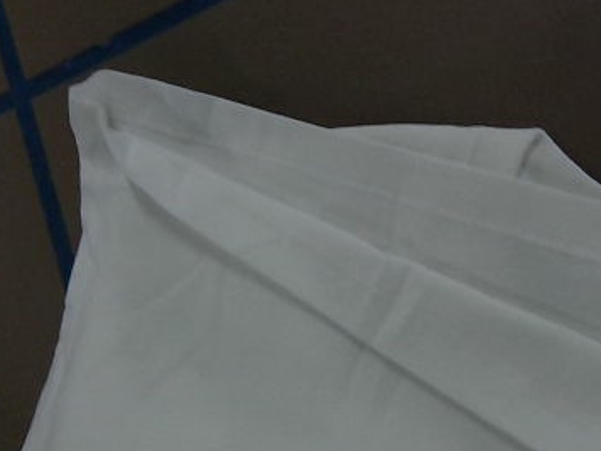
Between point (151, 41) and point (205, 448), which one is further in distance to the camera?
point (151, 41)

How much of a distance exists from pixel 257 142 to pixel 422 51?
84 millimetres

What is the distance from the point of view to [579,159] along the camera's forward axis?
311 millimetres

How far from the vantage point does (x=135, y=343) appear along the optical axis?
0.368 meters

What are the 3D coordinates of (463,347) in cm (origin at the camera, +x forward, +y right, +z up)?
(31.6, 6.7, -5.0)

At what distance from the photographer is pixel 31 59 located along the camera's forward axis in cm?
41.4

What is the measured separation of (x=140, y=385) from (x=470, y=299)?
158 mm

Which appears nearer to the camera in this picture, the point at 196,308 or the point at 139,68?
the point at 196,308

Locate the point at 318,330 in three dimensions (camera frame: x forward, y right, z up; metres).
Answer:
(0.340, 0.008, -0.046)

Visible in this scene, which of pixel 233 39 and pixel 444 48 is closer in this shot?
pixel 444 48

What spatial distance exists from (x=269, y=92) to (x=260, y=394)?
0.137 metres

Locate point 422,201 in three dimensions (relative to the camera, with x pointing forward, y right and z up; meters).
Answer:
(0.328, 0.052, 0.010)

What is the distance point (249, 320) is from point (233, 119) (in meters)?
0.092

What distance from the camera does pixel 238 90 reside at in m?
0.369

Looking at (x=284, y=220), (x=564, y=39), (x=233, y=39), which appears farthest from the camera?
(x=233, y=39)

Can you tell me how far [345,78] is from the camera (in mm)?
351

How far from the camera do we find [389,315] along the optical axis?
12.95 inches

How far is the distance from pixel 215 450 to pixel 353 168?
0.459 feet

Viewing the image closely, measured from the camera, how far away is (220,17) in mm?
377

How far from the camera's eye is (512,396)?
30.7 cm

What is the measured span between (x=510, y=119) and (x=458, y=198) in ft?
0.130

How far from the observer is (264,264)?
35.1 cm

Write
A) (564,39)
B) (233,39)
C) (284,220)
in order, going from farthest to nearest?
(233,39) > (284,220) > (564,39)
